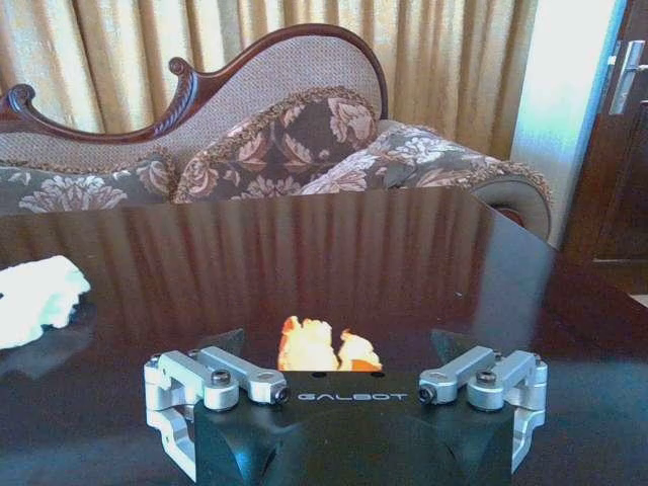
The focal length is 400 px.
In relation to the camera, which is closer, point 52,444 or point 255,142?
point 52,444

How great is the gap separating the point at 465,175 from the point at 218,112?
3.296 ft

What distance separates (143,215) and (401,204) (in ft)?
1.000

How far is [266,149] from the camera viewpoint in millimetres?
1355

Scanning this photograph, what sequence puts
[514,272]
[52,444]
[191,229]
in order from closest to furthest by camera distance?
1. [52,444]
2. [514,272]
3. [191,229]

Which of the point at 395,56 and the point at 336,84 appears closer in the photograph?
the point at 336,84

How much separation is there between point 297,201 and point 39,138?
1.424 meters

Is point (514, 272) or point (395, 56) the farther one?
point (395, 56)

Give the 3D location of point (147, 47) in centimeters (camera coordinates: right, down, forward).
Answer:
(-82.1, -94.5, 187.0)

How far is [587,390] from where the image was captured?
219 millimetres

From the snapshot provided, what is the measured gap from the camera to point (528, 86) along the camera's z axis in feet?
5.926

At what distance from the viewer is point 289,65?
58.26 inches

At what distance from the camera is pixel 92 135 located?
1516 millimetres

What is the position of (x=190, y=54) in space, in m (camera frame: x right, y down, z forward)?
(-0.618, -0.917, 1.886)

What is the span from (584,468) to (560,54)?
188.4 cm

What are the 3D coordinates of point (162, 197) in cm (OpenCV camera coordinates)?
(-55.2, -16.7, 138.8)

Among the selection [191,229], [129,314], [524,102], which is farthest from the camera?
[524,102]

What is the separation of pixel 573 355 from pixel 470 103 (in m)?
2.335

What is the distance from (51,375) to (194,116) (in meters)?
1.458

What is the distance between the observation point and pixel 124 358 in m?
0.242

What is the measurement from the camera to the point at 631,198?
153.9 cm

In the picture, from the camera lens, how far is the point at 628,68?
1.340m

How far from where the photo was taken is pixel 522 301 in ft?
0.967
